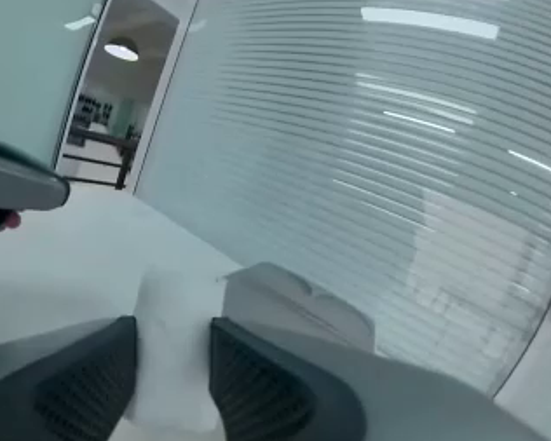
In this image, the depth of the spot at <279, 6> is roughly 0.613 m.
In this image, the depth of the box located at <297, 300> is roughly 0.348 m.
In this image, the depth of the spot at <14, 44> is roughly 0.709 m.
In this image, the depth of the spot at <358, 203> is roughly 0.556 m.
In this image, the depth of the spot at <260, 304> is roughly 0.291 m.
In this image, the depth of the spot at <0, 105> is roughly 0.774 m.
